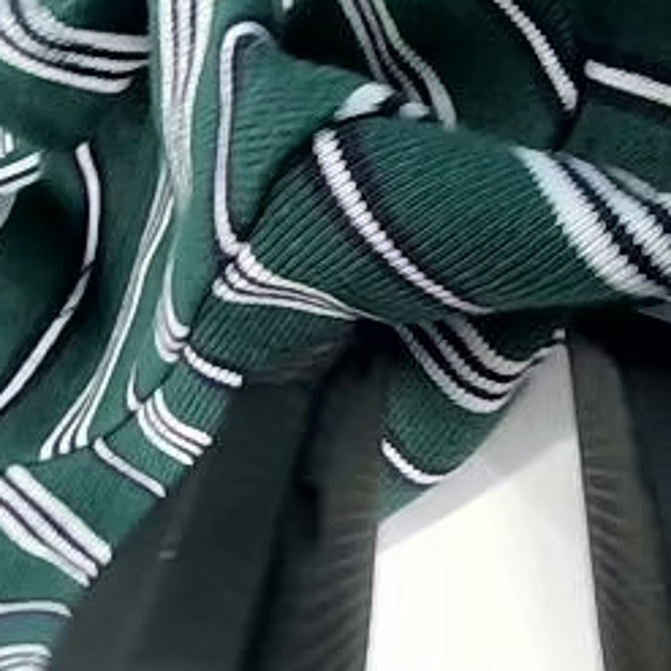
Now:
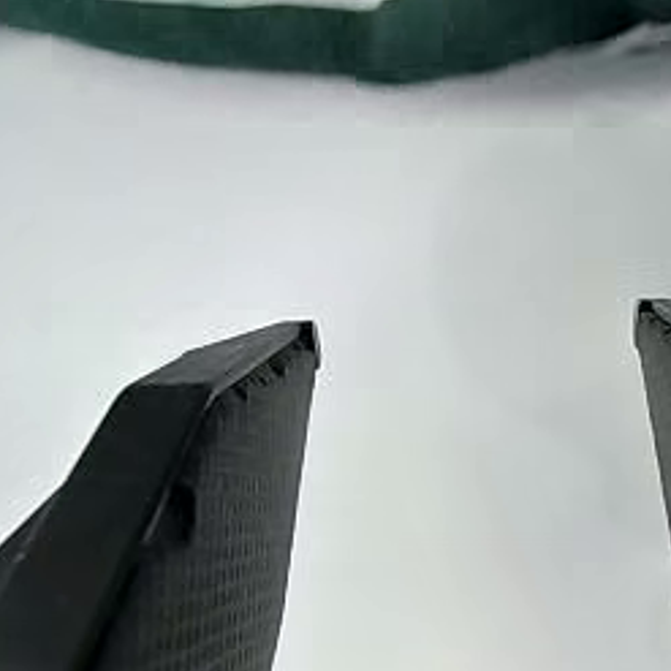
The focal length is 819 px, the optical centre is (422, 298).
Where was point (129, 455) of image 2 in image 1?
on the gripper
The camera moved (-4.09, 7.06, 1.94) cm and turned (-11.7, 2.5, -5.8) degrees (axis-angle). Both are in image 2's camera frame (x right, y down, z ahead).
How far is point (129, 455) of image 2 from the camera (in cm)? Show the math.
Same point in image 1: it moves with the camera, so can't triangulate
Depth ≈ 6.6 cm
